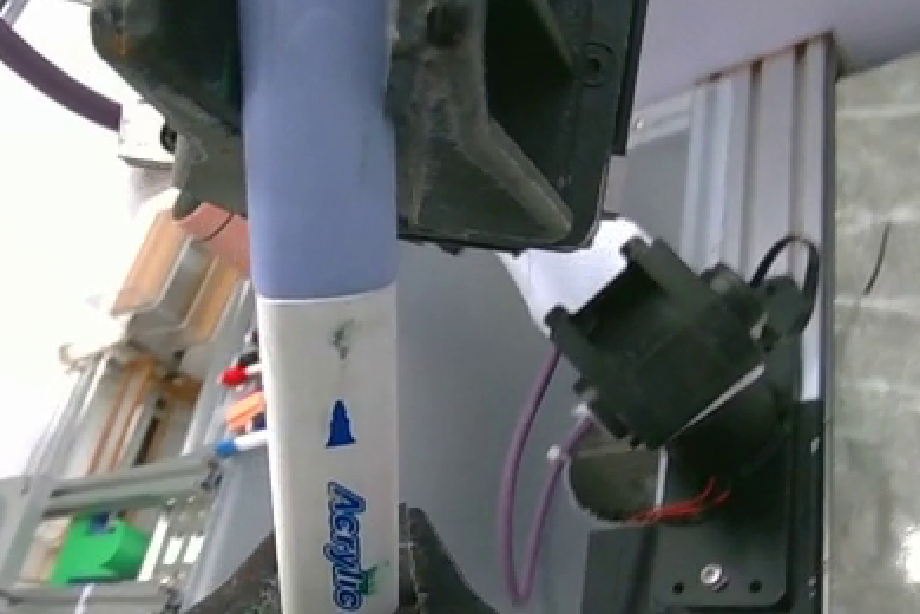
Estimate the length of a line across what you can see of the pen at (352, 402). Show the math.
Actual span: about 1.2 cm
Endpoints: (270, 407), (397, 400)
Span in pixels = sqrt((397 - 270)^2 + (407 - 400)^2) = 127 px
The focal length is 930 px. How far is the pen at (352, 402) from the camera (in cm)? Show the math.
Distance = focal length * actual span / span in pixels = 930 * 1.2 / 127 = 8.8 cm
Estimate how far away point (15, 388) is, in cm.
229.8
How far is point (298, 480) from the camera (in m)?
0.093
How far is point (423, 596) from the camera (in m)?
0.100
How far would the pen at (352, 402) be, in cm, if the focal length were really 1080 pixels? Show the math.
Distance = focal length * actual span / span in pixels = 1080 * 1.2 / 127 = 10.2 cm
